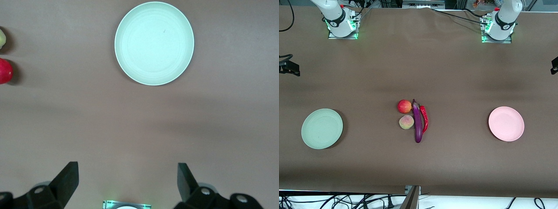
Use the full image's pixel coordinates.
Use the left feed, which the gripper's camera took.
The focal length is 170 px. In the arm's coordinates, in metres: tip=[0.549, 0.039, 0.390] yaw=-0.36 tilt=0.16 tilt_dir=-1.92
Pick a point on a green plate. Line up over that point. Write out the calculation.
Green plate: pixel (154, 42)
Going straight down, the gripper lands at: (135, 91)
Offset right in the image ≈ 0.058 m
Offset up in the image ≈ 0.144 m
Image right, in the arm's axes = (cos(yaw), sin(yaw)) = (cos(-0.36), sin(-0.36)) = (0.936, -0.352)
Image up, in the arm's axes = (-sin(yaw), cos(yaw)) = (0.352, 0.936)
Move = offset right × image right + offset up × image up = 0.058 × (0.936, -0.352) + 0.144 × (0.352, 0.936) = (0.105, 0.114) m
Target = tip + move = (0.549, 0.039) + (0.105, 0.114) = (0.654, 0.153) m
Length of the move = √(0.105² + 0.114²) = 0.155 m
Lined up before the move (within 0.02 m)? 0.155 ≥ 0.02, so no
